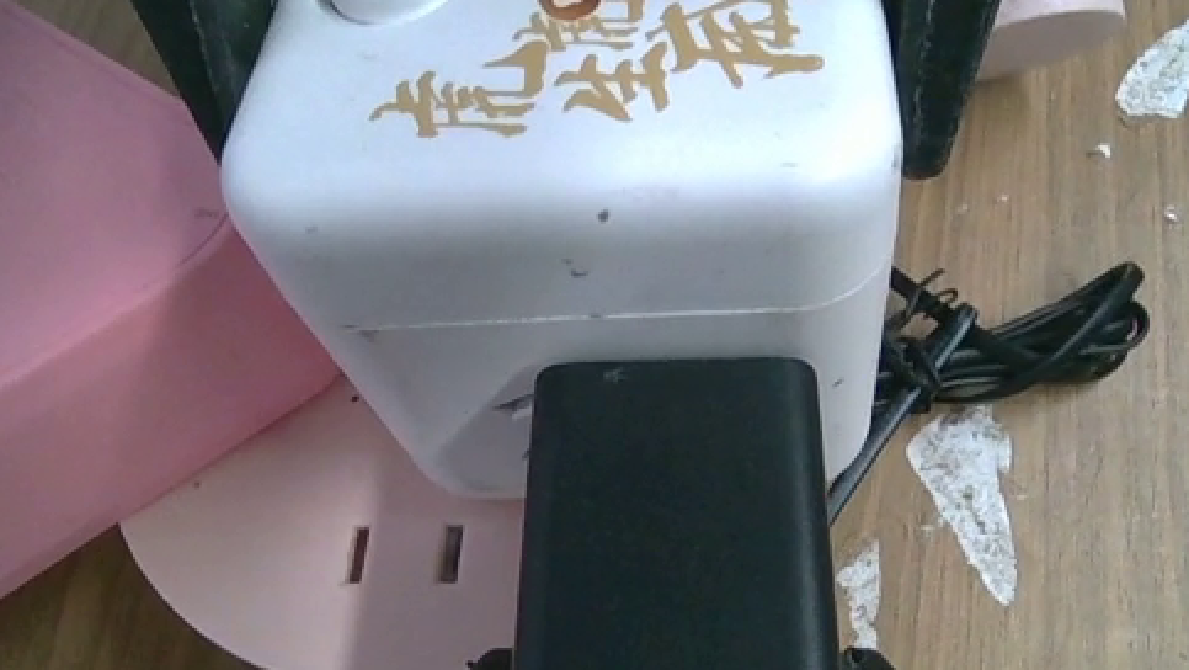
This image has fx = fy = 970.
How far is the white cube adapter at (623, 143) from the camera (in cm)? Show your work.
Physical size ≈ 5.3 cm
Opposite edges: (221, 171), (899, 124)
Size in the image = √((899 - 221)² + (171 - 124)²) = 680 px
Distance = focal length × physical size / size in the image = 970 × 5.3 / 680 = 7.6 cm
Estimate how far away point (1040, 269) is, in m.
0.180
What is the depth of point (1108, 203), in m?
0.185
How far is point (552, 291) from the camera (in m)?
0.078
